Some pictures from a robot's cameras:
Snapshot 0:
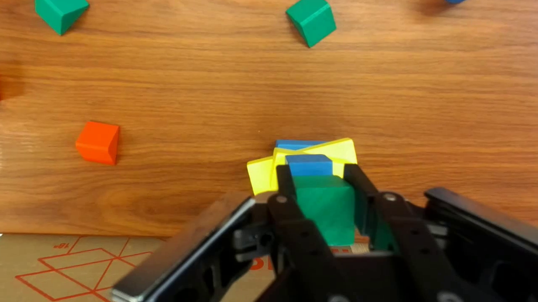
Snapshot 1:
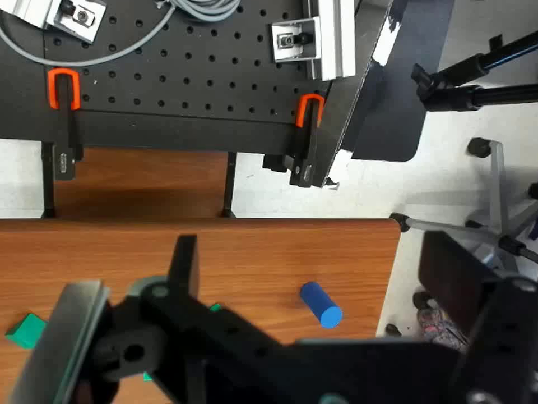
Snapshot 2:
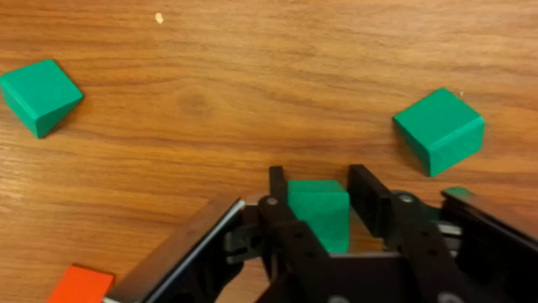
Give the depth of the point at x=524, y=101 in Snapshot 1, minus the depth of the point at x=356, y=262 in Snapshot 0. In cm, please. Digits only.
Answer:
28.8
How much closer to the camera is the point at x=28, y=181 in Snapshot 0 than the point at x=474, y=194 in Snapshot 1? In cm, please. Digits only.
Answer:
127.9
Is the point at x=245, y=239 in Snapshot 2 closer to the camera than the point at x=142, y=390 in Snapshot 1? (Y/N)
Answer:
Y.
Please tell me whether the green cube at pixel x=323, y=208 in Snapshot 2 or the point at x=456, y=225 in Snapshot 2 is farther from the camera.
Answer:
green cube at pixel x=323, y=208 in Snapshot 2
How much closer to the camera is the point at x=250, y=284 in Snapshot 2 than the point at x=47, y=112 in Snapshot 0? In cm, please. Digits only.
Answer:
10.5
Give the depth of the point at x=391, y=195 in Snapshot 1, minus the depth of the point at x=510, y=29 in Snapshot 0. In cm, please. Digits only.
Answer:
118.2
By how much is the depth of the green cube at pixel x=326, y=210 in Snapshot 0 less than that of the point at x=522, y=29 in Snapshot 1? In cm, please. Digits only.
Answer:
113.3
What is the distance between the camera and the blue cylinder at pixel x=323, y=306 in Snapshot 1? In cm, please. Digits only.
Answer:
51.2
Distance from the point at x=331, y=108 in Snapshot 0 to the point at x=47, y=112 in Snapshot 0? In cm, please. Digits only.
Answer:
27.4
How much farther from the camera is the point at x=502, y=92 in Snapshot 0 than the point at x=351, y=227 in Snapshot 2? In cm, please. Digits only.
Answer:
11.8
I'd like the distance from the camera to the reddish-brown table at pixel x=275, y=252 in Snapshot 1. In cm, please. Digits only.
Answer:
52.4
